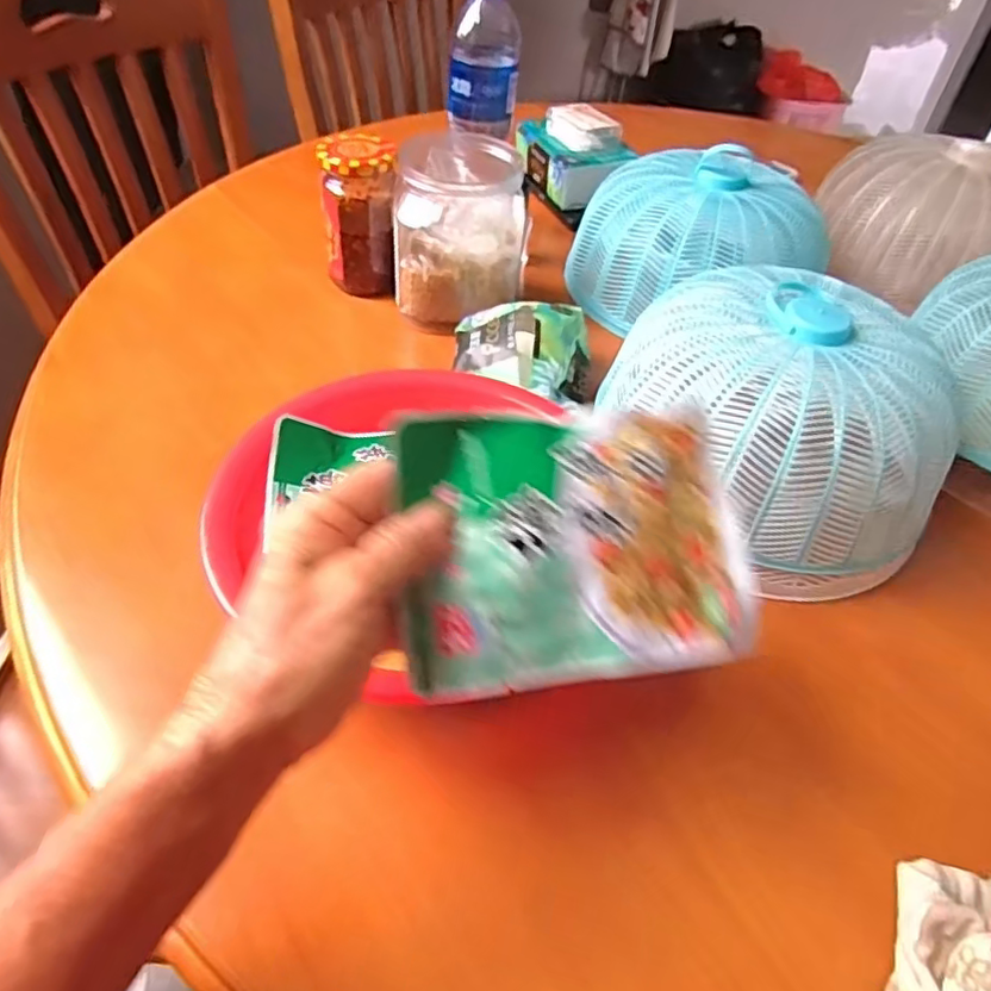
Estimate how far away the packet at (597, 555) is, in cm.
29.9
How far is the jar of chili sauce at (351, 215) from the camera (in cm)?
64.2
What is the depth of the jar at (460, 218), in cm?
62.8
